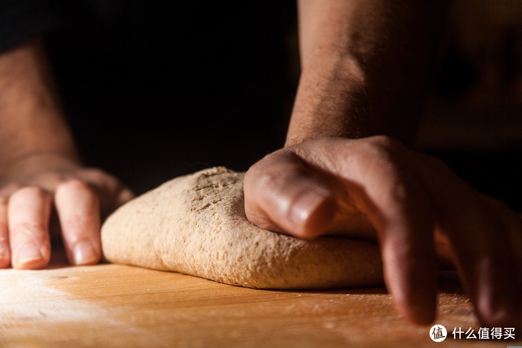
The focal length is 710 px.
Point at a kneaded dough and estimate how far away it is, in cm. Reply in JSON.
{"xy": [230, 241], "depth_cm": 40.7}
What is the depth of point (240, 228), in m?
0.41
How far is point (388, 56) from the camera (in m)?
0.53
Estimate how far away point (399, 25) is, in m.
0.54
